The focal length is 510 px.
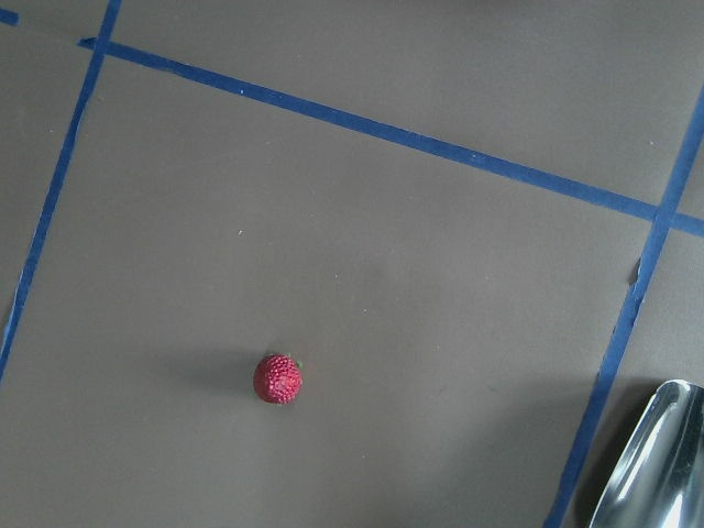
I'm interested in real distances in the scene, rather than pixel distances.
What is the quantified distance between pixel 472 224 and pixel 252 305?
0.16 m

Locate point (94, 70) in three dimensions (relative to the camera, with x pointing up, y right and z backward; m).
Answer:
(0.138, -0.187, -0.365)

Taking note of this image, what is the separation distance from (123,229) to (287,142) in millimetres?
133

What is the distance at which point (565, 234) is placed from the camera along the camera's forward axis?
0.32 m

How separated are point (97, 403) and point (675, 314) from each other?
0.39 meters

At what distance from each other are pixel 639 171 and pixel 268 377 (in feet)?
0.86

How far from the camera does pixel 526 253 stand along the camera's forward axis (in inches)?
12.77

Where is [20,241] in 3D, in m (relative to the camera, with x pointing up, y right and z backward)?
(0.015, -0.245, -0.374)

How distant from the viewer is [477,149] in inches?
12.92

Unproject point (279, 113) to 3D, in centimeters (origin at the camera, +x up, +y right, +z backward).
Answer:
(10.1, -5.0, -34.6)

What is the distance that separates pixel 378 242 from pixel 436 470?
0.505 feet

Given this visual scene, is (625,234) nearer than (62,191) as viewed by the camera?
Yes

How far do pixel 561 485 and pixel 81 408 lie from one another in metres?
0.33

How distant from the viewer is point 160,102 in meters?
0.36

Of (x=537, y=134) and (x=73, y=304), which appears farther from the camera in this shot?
(x=73, y=304)

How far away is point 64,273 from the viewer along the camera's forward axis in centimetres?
36.9

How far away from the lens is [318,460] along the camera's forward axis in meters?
0.34

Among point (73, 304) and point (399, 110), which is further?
point (73, 304)

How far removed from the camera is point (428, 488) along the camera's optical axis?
13.14 inches

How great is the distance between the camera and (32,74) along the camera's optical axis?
1.220ft

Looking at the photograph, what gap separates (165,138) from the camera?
1.174 ft
